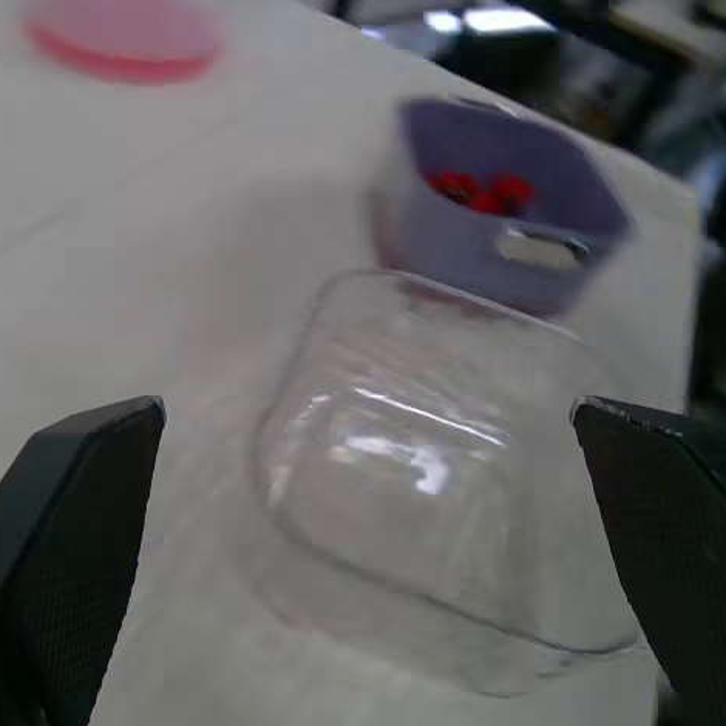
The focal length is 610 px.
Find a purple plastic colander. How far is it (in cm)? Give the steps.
Location: (447, 243)
Endpoints: (403, 173), (616, 246)
Apparent size = √((616 - 403)² + (246 - 173)²) = 225 px
Real size ≈ 13.6 cm
Depth = focal length · real size / apparent size = 610 · 13.6 / 225 = 36.9 cm
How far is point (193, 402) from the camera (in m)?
0.286
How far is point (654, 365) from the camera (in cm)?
40.5
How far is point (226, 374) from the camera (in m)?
0.303
